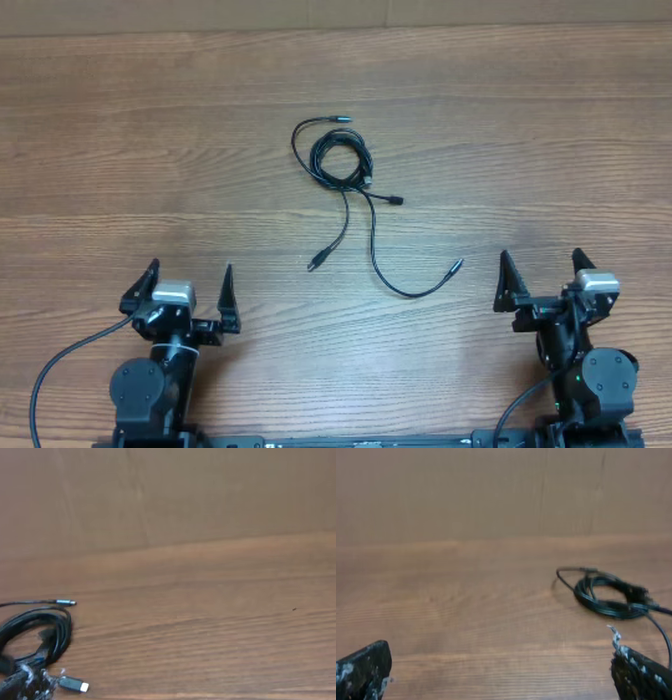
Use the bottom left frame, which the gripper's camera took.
(1) What's the distance to the silver-tipped plug at (75, 685) from the camera position? (Unit: m)
Solution: 0.344 m, roughly.
(2) Which is the more faraway one, the spot at pixel (169, 658) or the spot at pixel (155, 617)?
Solution: The spot at pixel (155, 617) is farther.
(3) how far away is the spot at pixel (124, 530) from the camera in this shot
(Unit: m)
Solution: That's 0.657 m.
(4) In this photo, does the spot at pixel (61, 631) lie less than 0.8 m from the point the shot was taken from?
Solution: Yes.
(5) From where this photo was taken, how far away is the spot at pixel (158, 630)? (Unit: m)
Solution: I'd estimate 0.406 m.
